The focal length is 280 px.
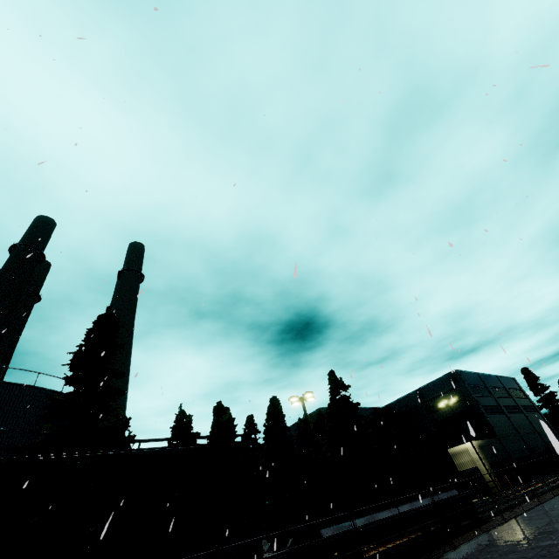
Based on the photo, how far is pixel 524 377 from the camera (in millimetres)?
70438

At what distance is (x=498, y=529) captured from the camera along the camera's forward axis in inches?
513

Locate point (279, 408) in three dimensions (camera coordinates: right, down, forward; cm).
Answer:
(-6, 1760, 3819)

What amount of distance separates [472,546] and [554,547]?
12.5ft

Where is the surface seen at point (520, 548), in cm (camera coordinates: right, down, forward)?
(807, 901, 938)

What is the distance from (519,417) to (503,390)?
16.9ft

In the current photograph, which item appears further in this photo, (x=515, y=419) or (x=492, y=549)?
(x=515, y=419)

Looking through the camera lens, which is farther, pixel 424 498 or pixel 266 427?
pixel 266 427

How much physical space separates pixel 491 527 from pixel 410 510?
507cm

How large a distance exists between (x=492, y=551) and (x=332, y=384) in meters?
22.3

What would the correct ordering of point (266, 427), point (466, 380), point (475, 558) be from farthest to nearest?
point (466, 380) > point (266, 427) > point (475, 558)

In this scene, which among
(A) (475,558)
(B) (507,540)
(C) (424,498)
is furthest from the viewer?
(C) (424,498)

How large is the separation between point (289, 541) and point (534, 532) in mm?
9544

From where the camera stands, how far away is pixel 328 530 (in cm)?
1095

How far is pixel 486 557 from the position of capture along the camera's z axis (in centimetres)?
931

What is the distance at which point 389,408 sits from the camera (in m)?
53.0

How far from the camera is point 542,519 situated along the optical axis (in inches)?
500

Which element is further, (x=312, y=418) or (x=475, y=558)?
(x=312, y=418)

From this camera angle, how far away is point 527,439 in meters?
43.4

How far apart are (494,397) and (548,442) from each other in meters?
12.4

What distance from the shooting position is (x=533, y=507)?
16906 millimetres

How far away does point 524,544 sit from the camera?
963 cm

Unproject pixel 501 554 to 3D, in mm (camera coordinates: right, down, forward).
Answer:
(7357, 9091, 9250)
